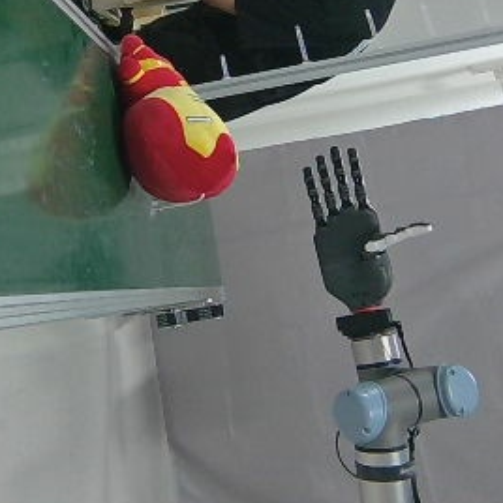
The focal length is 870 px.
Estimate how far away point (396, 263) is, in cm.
171.6
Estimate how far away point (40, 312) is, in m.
0.58
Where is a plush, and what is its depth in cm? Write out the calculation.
Pixel: (182, 154)
Opposite edges: (120, 85), (218, 191)
Size in the image = sqrt((218 - 120)^2 + (191 - 85)^2) = 144 px
Real size: about 15.7 cm
Depth = focal length * real size / size in the image = 870 * 15.7 / 144 = 94.9 cm
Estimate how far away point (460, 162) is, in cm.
172.2
